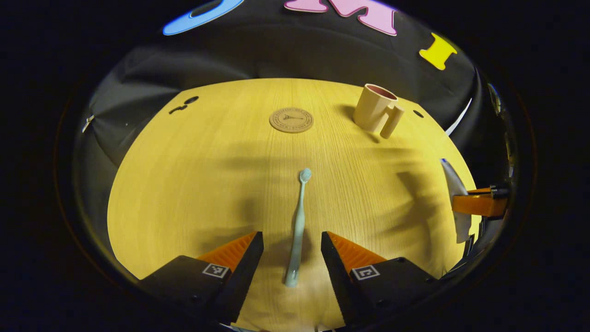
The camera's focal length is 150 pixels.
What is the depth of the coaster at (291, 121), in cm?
30.7
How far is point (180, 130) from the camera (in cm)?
25.4
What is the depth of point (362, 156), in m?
0.243
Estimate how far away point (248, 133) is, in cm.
25.7
